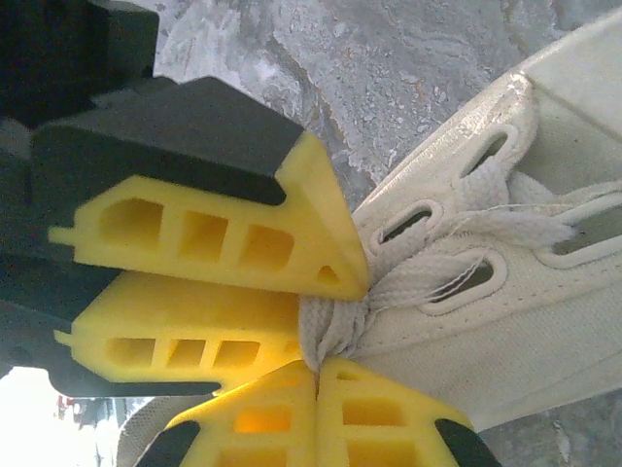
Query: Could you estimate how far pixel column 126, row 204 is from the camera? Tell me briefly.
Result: Depth: 67 mm.
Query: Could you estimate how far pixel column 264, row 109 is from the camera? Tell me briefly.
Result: Depth: 91 mm.
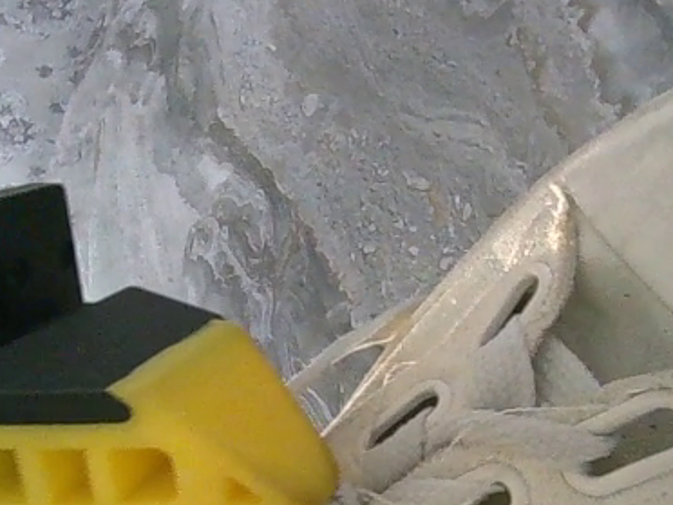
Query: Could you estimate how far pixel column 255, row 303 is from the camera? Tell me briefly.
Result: Depth: 308 mm.
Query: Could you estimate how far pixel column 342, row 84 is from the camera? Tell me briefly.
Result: Depth: 292 mm.
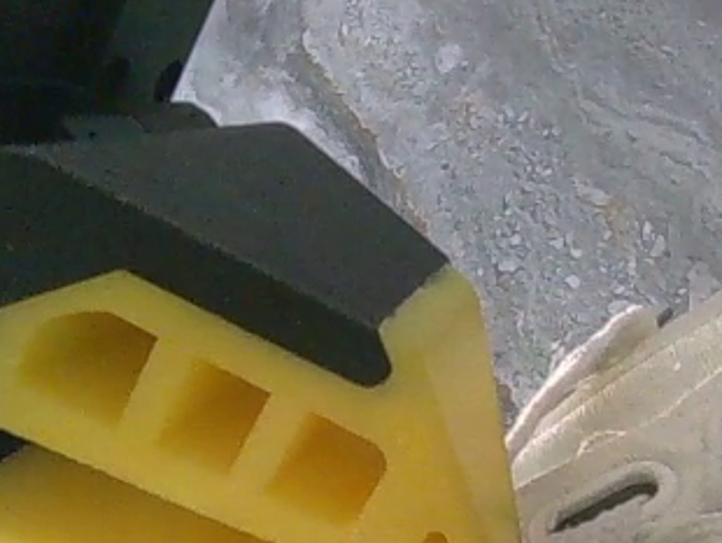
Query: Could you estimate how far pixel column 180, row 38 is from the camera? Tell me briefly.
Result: Depth: 130 mm.
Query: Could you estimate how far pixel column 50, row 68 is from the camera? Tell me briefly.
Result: Depth: 113 mm.
